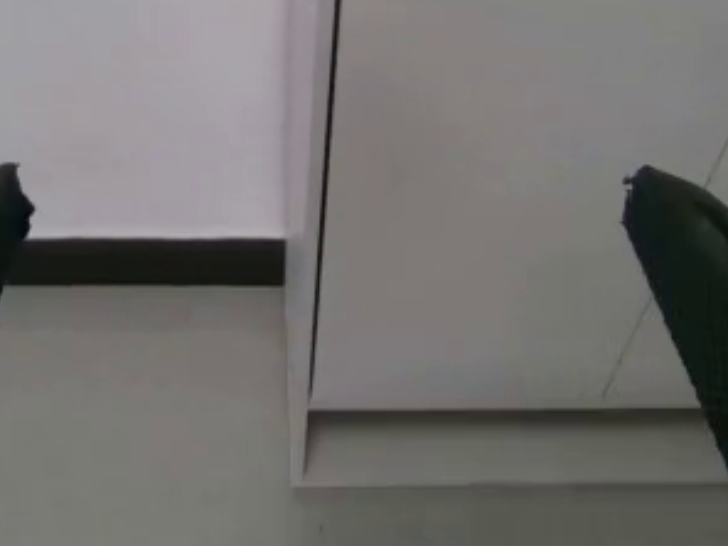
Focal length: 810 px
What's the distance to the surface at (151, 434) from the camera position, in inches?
approx. 25.4 in

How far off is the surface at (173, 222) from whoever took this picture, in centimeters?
approx. 70.2 cm

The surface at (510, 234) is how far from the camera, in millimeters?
approx. 449 mm

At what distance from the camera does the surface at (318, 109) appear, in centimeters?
approx. 36.9 cm

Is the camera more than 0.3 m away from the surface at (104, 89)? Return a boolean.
true

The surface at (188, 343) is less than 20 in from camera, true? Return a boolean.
false

